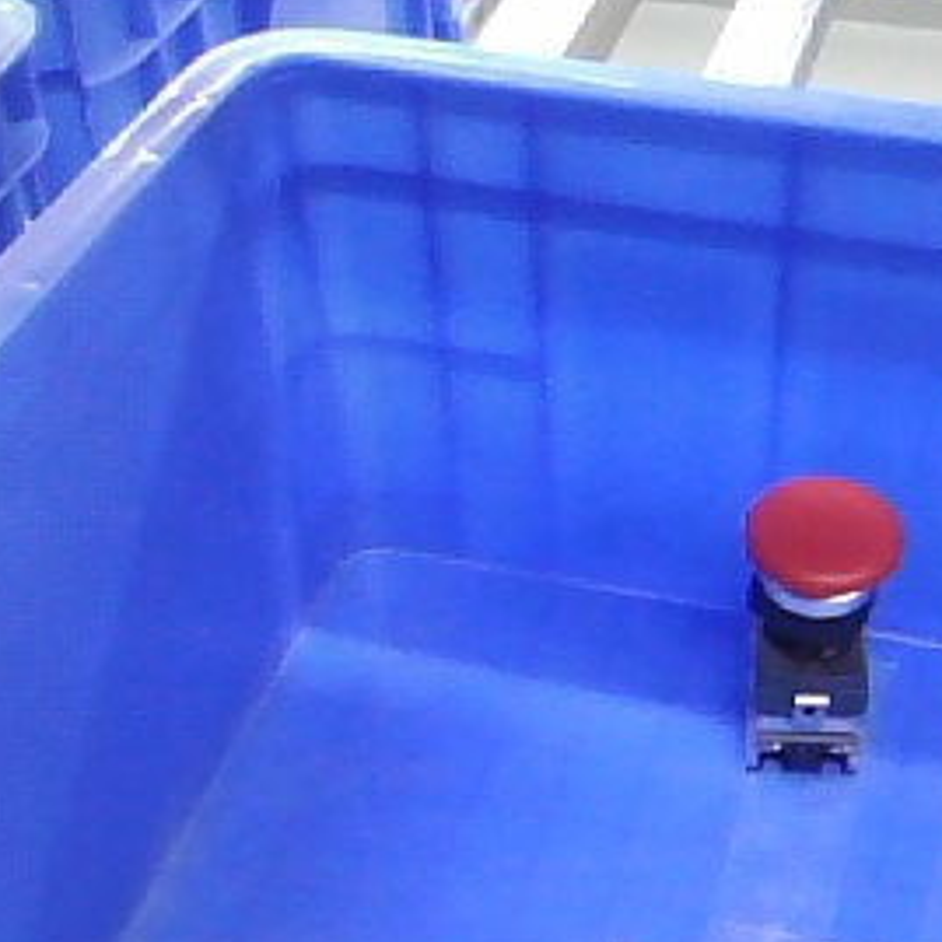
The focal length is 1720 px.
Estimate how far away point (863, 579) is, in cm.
41.1
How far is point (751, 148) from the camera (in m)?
0.40
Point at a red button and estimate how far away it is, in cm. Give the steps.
Pixel: (824, 534)
Opposite edges: (747, 537), (901, 537)
Size in the image = 901 - 747 = 154 px
Physical size ≈ 3.7 cm
Distance = focal length × physical size / size in the image = 1720 × 3.7 / 154 = 41.3 cm
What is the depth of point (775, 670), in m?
0.44
